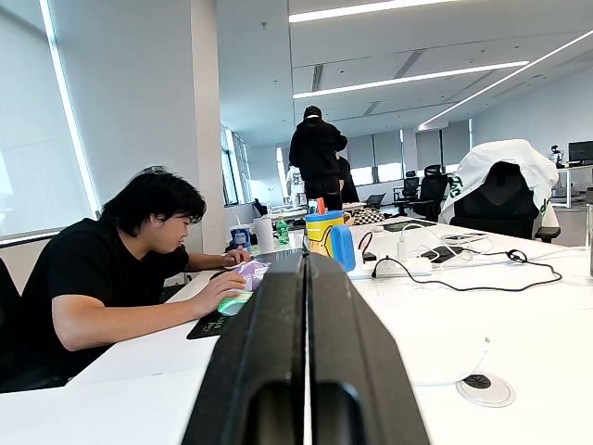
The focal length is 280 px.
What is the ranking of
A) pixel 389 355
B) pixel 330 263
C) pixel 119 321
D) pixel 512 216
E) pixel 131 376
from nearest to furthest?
pixel 389 355, pixel 330 263, pixel 131 376, pixel 119 321, pixel 512 216

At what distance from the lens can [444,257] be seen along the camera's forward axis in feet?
2.748

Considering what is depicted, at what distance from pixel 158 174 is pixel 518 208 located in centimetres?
179.5

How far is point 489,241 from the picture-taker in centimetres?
93.6

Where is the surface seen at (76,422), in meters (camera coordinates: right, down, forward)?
(-0.302, 0.239, 0.371)

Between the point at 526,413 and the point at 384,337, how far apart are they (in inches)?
13.53

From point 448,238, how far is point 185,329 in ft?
3.089

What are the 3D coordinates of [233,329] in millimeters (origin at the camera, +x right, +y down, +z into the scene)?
(-16, 20, 65)

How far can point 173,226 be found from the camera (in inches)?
32.96

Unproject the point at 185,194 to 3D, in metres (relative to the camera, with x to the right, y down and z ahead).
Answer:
(-0.347, -0.146, 0.834)

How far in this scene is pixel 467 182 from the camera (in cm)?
175.1

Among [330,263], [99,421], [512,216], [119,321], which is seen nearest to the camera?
[330,263]

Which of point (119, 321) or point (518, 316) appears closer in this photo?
point (518, 316)

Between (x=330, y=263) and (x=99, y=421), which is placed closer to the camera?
(x=330, y=263)

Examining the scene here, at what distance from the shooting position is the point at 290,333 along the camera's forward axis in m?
0.062

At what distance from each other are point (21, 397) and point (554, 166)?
213.0cm

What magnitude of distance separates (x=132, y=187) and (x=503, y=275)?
0.988 m

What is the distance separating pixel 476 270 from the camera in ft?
2.330

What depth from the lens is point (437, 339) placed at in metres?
0.438

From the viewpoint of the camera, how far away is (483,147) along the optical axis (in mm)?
1657

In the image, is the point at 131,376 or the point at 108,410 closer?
the point at 108,410

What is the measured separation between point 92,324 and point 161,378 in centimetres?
25.3

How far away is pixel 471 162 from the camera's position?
1.710 meters
